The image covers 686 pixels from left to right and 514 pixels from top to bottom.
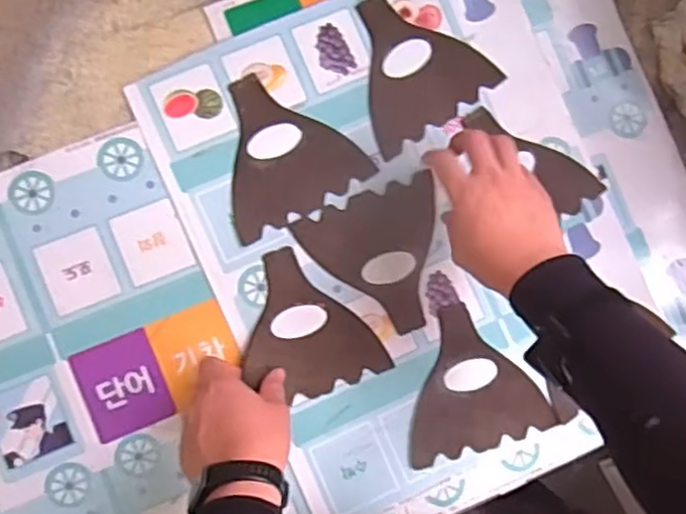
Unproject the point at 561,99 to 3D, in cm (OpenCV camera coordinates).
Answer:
(21.6, -15.6, 63.8)

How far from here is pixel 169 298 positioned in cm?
64.5

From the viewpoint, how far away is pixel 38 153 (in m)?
0.645

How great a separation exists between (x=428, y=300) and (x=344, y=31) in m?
0.264

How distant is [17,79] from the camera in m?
0.593

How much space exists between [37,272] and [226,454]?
0.846ft

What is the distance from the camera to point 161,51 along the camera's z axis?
25.27 inches

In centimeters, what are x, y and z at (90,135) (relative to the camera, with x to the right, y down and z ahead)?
(-22.2, -11.3, 64.1)

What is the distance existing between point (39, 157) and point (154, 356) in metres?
0.206

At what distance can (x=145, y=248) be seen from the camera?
64.4 cm

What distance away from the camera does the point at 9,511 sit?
0.651 meters

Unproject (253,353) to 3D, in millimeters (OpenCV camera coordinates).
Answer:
(-76, 85, 639)

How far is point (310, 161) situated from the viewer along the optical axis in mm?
639

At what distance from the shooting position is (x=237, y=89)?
63.3cm

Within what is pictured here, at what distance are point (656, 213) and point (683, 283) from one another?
73mm

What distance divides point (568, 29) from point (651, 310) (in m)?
0.287

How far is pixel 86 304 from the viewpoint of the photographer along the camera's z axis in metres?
0.649

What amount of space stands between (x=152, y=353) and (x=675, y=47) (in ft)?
1.897
